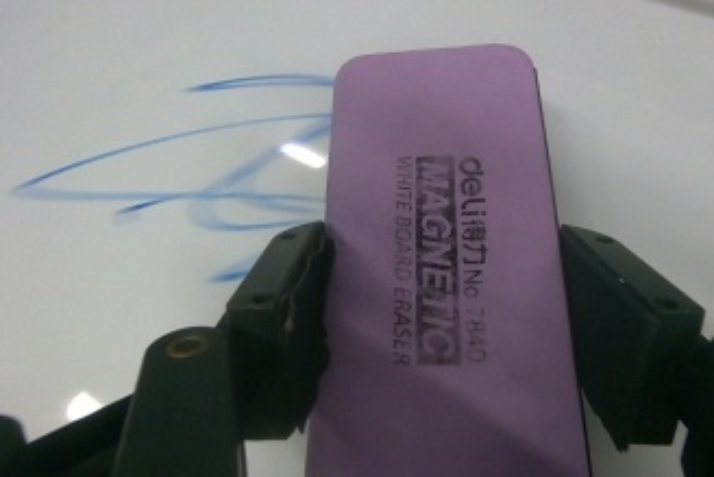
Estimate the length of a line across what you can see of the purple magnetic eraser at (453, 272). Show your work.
Physical size ≈ 4.2 cm
Edges: (331, 272), (560, 272)
Apparent size = 560 - 331 = 229 px
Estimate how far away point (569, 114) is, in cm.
14.2
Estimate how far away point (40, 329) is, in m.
0.13
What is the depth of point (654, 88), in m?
0.14
